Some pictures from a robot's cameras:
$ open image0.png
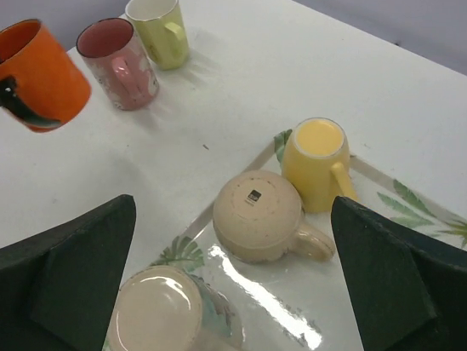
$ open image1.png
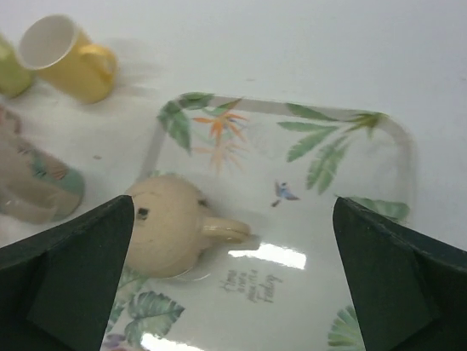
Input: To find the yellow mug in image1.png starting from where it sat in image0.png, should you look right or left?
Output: left
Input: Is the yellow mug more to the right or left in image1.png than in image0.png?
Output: left
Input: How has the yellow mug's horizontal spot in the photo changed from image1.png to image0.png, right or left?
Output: right
